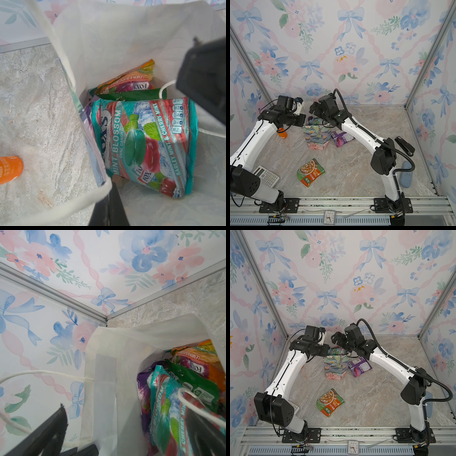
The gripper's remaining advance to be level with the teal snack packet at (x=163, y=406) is 6 cm.
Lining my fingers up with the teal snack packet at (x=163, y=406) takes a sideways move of 5 cm right.
